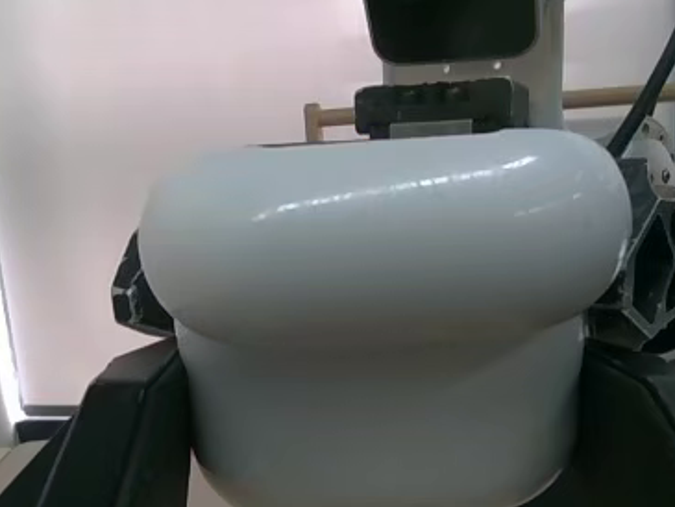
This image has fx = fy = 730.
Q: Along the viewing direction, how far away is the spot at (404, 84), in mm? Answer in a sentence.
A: Looking through the camera, the spot at (404, 84) is about 171 millimetres away.
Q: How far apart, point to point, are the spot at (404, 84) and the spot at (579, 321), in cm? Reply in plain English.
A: Straight-line distance, the spot at (404, 84) to the spot at (579, 321): 9.7 centimetres.
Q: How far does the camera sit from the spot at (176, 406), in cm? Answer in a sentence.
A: From where the picture was taken, the spot at (176, 406) is about 8.6 centimetres away.
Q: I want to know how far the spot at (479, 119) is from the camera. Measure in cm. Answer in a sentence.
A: The spot at (479, 119) lies at roughly 15.8 centimetres from the camera.
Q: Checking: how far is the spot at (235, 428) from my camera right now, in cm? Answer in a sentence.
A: The spot at (235, 428) is at a depth of 8.8 centimetres.
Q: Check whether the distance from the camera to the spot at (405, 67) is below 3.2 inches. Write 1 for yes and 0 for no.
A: 0
